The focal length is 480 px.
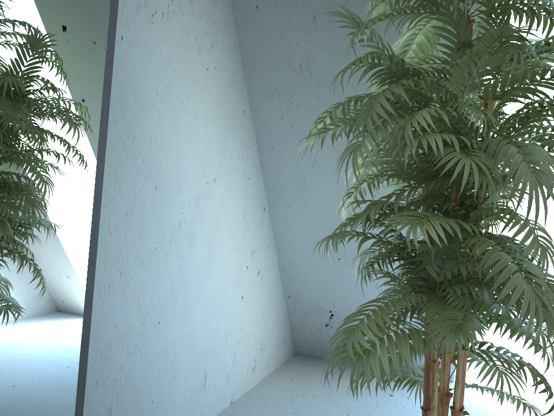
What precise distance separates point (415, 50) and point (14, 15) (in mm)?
1342

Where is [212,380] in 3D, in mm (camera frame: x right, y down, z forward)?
(-310, 834, 2323)

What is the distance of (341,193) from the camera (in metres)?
2.63

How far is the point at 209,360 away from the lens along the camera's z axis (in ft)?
7.47

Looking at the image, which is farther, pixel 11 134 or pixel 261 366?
pixel 261 366

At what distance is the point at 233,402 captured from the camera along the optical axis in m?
2.57

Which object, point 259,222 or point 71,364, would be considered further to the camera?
point 259,222

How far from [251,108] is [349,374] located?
73.8 inches

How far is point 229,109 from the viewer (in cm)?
229

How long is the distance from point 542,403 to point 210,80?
272cm

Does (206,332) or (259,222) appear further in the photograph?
(259,222)

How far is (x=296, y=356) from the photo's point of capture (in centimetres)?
353

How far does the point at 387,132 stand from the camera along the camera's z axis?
52.6 inches

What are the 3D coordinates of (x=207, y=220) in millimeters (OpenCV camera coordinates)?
(-313, 57, 2163)

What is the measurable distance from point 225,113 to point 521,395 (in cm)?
257

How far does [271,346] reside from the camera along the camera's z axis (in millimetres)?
3094

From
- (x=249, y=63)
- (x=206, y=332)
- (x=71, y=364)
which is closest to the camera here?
(x=71, y=364)

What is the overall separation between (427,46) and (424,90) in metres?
0.45

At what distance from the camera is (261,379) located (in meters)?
2.95

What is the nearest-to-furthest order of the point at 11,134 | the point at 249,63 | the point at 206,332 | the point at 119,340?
the point at 11,134 < the point at 119,340 < the point at 206,332 < the point at 249,63

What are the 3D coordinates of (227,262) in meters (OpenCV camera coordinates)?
(-0.25, 0.27, 2.39)

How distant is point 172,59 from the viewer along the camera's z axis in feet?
5.96

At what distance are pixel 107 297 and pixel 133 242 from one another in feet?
0.68
